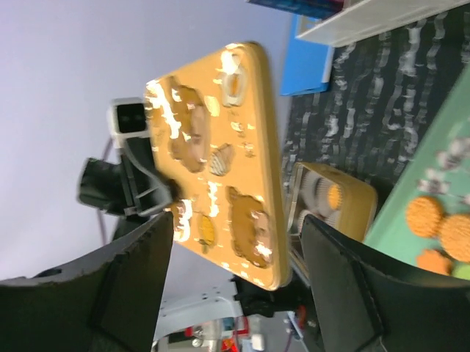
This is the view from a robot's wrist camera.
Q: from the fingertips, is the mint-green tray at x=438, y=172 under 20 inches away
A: Yes.
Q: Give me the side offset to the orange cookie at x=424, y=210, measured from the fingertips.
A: Right by 21.9 centimeters.
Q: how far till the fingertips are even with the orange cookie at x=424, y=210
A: Approx. 10.2 centimeters.
